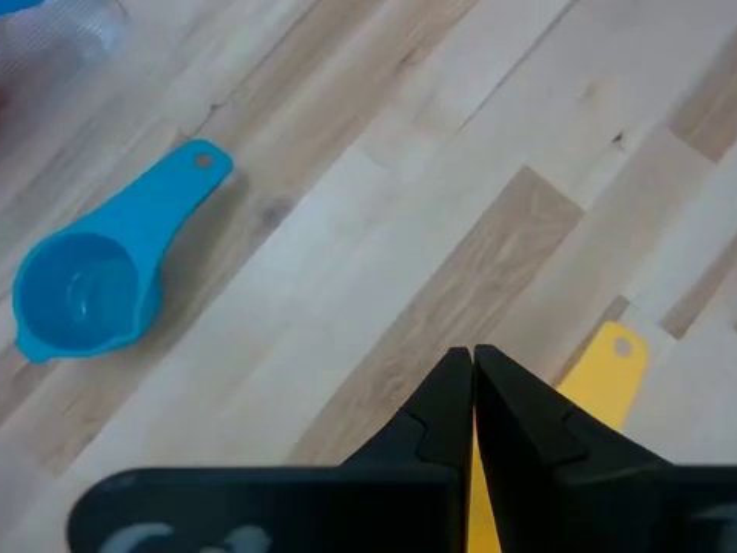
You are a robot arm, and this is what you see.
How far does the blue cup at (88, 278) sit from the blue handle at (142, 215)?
5.3cm
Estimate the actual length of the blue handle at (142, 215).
7.0cm
